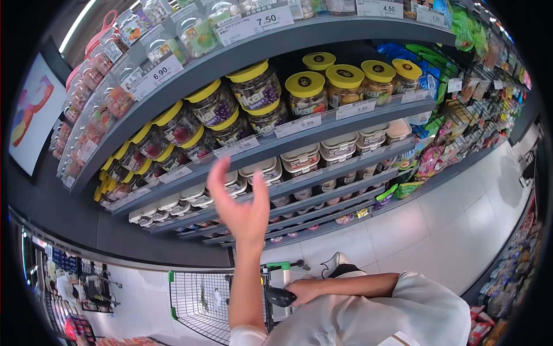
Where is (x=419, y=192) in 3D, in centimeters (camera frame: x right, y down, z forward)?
(127.1, 11.1, 121.8)

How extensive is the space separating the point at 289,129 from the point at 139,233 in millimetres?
805

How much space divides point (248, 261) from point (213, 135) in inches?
10.98

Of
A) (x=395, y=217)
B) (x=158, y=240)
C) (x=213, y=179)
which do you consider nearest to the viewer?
(x=213, y=179)

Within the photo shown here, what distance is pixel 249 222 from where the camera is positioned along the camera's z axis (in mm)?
261

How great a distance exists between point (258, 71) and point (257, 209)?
0.225m

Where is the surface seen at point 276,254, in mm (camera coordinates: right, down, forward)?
(-21, 578, 1297)

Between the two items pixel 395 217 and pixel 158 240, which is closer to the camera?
pixel 158 240

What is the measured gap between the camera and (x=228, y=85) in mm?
284

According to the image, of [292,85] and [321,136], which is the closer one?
[292,85]

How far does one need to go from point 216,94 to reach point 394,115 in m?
0.411

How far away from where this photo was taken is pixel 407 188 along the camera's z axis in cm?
111.7

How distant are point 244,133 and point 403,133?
19.87 inches

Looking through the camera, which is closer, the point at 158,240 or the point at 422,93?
the point at 422,93

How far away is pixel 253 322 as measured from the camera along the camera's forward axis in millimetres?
294

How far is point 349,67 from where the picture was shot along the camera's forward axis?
31.1 centimetres

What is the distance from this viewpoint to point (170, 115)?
0.274 meters

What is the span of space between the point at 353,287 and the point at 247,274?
0.296 metres

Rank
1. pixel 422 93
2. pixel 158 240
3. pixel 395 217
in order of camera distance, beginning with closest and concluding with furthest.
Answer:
1. pixel 422 93
2. pixel 158 240
3. pixel 395 217

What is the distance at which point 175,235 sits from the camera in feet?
2.820

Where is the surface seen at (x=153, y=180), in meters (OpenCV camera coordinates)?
(-0.341, 0.003, 0.393)

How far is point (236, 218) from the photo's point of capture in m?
0.258

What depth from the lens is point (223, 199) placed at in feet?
0.824
